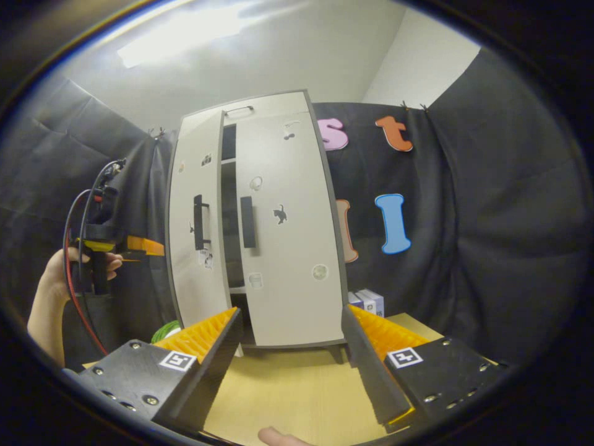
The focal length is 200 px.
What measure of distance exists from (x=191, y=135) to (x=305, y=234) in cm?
60.2

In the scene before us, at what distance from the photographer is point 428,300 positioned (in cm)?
80.6

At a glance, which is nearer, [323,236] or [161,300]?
[323,236]

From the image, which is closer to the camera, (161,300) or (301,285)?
(301,285)

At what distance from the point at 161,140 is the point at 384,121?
4.490ft

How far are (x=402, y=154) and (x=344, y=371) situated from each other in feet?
3.657

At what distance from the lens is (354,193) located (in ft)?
2.912

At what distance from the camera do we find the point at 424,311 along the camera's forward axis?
802 millimetres

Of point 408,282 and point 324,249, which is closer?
point 324,249

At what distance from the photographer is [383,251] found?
0.850 metres

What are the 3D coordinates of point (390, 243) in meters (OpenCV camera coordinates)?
(0.441, 0.108, 0.852)

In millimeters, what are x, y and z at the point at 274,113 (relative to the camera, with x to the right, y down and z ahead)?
(-81, -467, 639)

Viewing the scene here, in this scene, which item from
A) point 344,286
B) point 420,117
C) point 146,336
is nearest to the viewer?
point 344,286

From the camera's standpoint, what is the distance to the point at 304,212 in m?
0.508

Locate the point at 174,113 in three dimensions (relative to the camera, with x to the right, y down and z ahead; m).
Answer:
(-1.313, -1.371, 1.542)

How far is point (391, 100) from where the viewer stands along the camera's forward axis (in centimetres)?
132.0

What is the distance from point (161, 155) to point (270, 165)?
833 mm

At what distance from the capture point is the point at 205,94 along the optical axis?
4.738ft

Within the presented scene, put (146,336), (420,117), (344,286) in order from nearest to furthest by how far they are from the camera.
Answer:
1. (344,286)
2. (146,336)
3. (420,117)

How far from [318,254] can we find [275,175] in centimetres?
27.5

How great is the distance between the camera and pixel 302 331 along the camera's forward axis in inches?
18.06

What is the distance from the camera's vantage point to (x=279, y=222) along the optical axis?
519 mm

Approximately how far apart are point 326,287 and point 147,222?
3.121 feet
